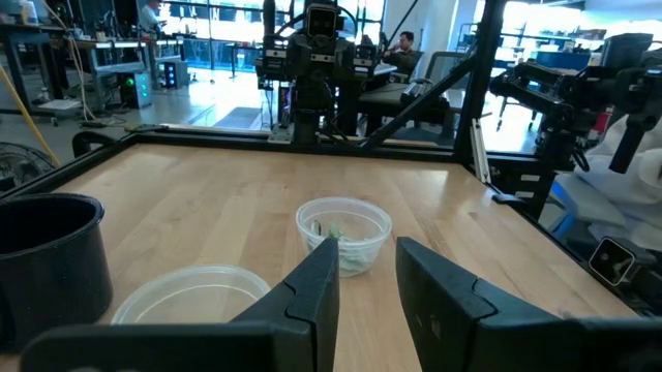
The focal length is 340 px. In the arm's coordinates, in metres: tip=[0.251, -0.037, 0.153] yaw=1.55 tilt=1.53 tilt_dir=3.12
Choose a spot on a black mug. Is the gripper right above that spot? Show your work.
Black mug: pixel (56, 289)
Spot straight below the gripper: below the image
Gap right in the image ≈ -0.206 m
Gap up in the image ≈ 0.104 m
Image right, in the arm's axes = (cos(yaw), sin(yaw)) = (cos(1.55), sin(1.55)) = (0.021, 1.000)
Image up, in the arm's axes = (-sin(yaw), cos(yaw)) = (-1.000, 0.021)
Move = gap right × image right + gap up × image up = -0.206 × (0.021, 1.000) + 0.104 × (-1.000, 0.021) = (-0.108, -0.204) m
Goal = tip + move = (0.251, -0.037) + (-0.108, -0.204) = (0.143, -0.241) m
Length of the move = √((-0.108)² + (-0.204)²) = 0.231 m
Lined up (within 0.02 m)? 0.231 ≥ 0.02, so no
